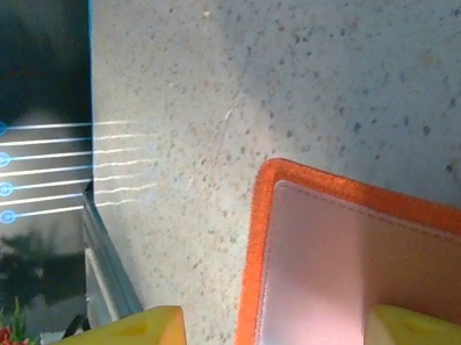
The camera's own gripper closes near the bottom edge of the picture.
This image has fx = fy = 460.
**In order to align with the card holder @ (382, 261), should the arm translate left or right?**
From what I can see, right.

